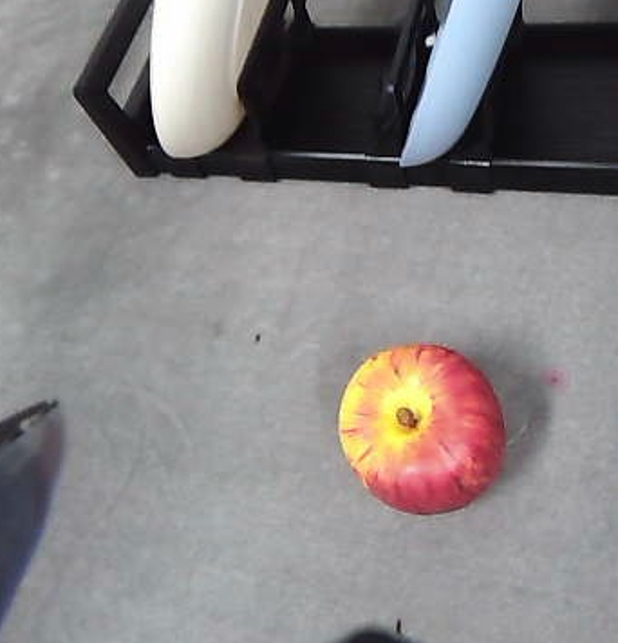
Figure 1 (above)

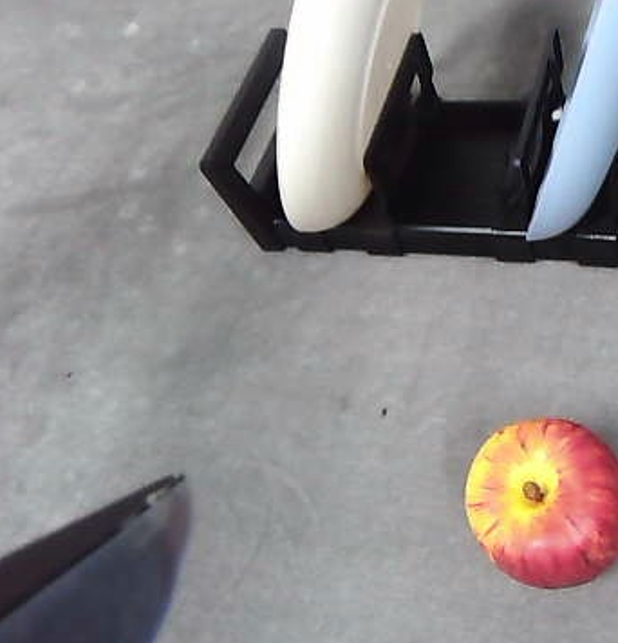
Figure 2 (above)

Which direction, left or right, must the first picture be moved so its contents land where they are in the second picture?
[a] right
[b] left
a
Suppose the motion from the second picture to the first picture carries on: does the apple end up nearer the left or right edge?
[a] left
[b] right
a
